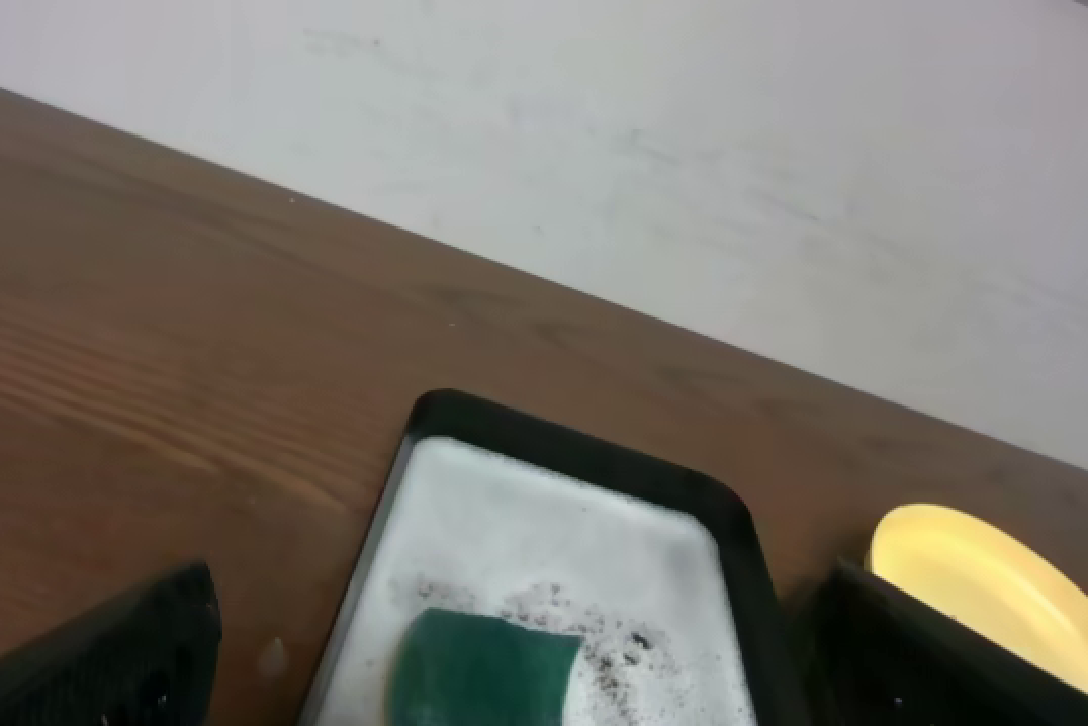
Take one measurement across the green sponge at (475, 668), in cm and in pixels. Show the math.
Real span ≈ 6.7 cm
Edge pixels: (395, 668), (571, 668)
Apparent span = 571 - 395 = 176 px
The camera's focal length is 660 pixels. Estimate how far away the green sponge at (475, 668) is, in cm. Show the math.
Distance = focal length · real span / apparent span = 660 · 6.7 / 176 = 25.1 cm
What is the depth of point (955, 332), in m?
0.636
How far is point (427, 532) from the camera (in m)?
0.303
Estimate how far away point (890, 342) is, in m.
0.642
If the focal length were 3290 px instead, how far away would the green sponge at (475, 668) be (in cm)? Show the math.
Distance = focal length · real span / apparent span = 3290 · 6.7 / 176 = 125.2 cm
